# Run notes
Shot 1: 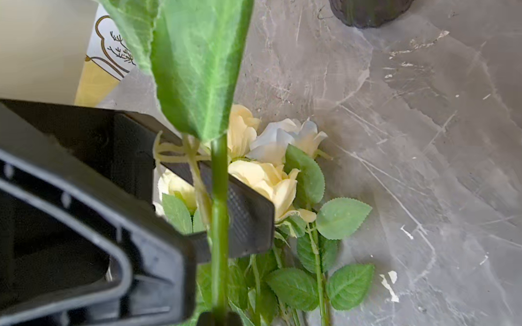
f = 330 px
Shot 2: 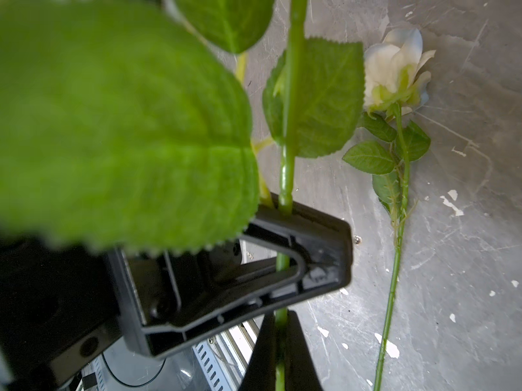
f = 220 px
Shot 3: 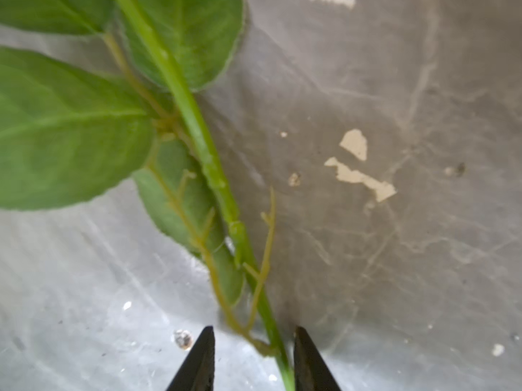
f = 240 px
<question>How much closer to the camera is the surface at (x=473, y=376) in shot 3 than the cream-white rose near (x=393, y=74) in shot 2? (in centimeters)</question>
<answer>11.0 cm</answer>
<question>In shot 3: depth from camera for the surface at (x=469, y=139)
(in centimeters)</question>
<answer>roughly 7.5 cm</answer>
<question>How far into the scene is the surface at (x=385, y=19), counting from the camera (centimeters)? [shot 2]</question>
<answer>roughly 26.1 cm</answer>
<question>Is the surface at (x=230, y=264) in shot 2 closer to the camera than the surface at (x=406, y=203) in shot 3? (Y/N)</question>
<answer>N</answer>
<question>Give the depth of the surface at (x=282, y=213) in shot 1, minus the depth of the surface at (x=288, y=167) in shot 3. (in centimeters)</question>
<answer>22.5 cm</answer>
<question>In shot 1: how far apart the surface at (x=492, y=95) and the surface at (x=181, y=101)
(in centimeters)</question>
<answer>roughly 35.9 cm</answer>
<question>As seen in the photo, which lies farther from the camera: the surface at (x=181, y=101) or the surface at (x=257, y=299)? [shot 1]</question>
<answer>the surface at (x=257, y=299)</answer>
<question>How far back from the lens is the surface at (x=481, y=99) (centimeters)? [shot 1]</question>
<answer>roughly 34.7 cm</answer>
